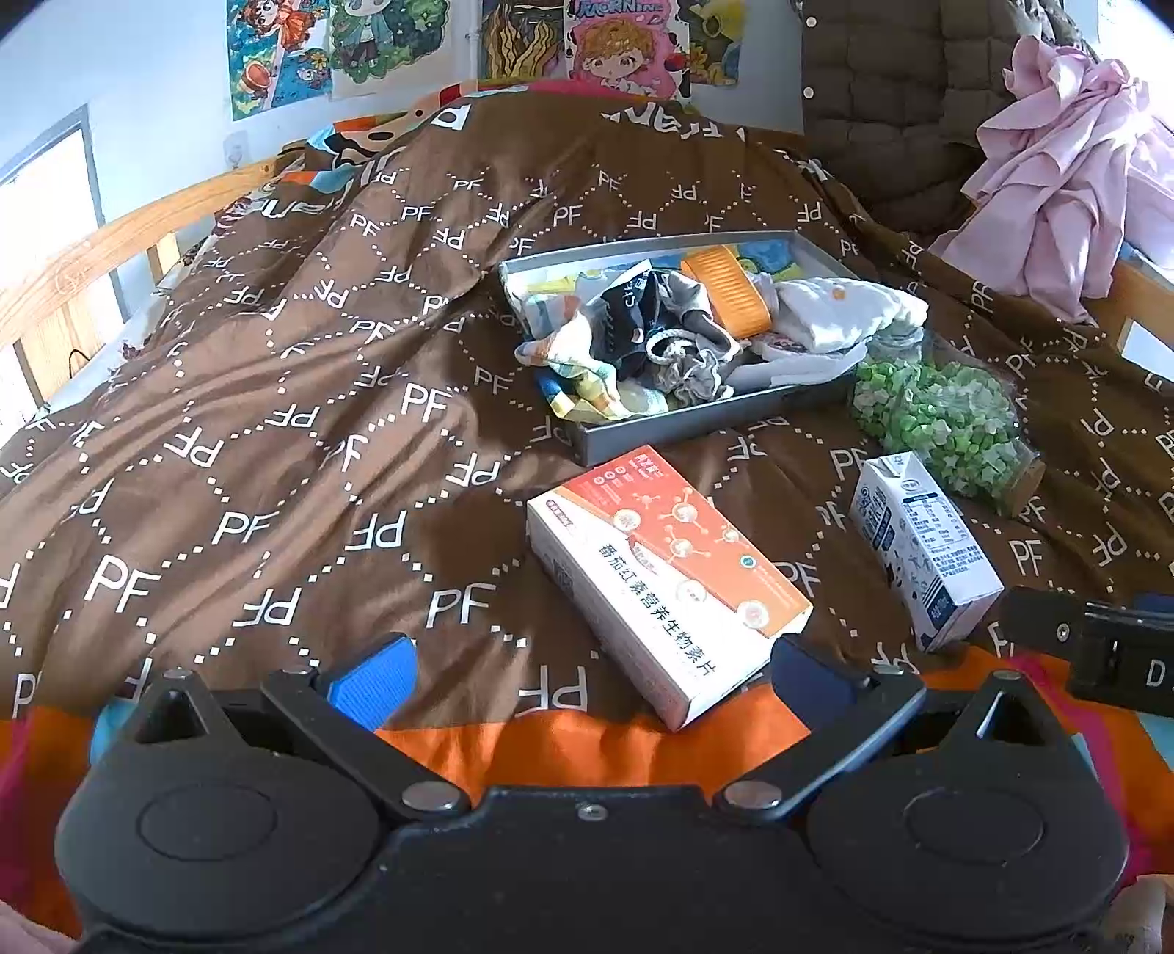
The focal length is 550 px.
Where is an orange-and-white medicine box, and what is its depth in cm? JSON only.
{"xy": [663, 573], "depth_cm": 25.2}
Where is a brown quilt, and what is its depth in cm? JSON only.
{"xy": [307, 412], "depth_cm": 34.2}
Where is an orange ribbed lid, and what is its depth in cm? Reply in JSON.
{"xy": [727, 290], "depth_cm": 41.4}
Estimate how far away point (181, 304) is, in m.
0.430
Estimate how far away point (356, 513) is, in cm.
30.6
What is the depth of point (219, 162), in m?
0.856
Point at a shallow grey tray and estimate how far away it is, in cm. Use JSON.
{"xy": [704, 420], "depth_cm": 38.3}
